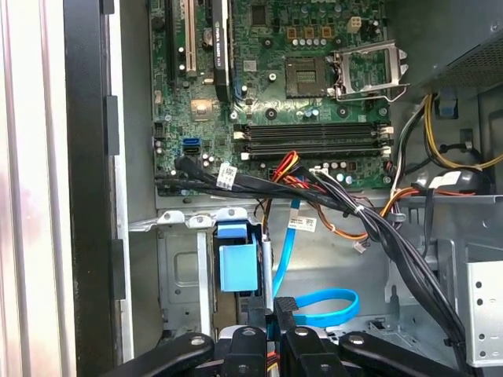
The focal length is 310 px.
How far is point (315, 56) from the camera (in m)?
0.323
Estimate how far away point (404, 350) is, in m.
0.102
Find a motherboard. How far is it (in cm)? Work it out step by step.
Pixel: (247, 74)
Endpoints: (152, 95), (375, 95)
Size in the image = 375 - 152 = 223 px
Real size ≈ 22.7 cm
Distance from the camera = focal length · real size / size in the image = 310 · 22.7 / 223 = 31.6 cm
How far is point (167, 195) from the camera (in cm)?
31.3
